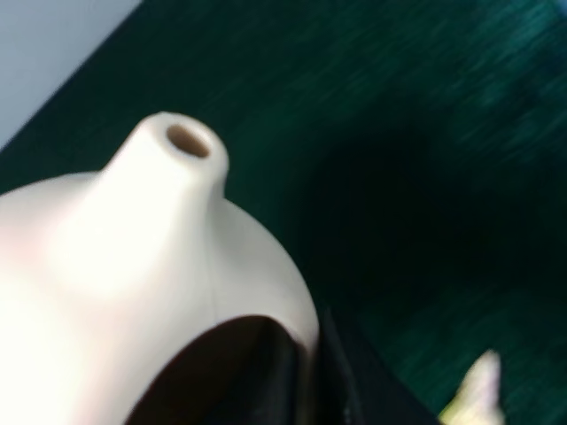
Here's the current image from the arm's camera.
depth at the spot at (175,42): 11.0 inches.
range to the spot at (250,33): 10.9 inches.
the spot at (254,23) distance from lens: 11.0 inches.
